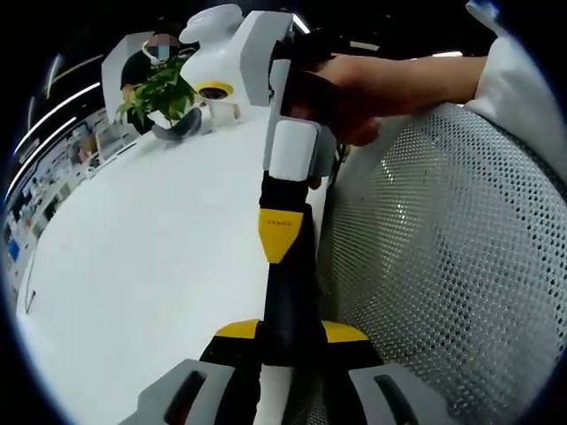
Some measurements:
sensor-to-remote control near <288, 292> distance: 11.4cm
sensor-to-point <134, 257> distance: 16.7cm
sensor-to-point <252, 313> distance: 13.3cm
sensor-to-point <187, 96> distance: 42.8cm
